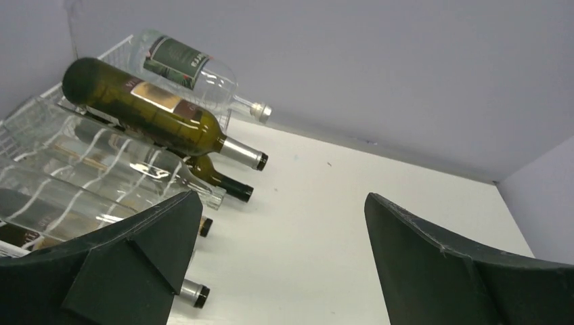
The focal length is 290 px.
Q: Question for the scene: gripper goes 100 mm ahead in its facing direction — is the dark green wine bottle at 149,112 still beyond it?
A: Yes
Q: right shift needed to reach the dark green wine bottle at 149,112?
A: No
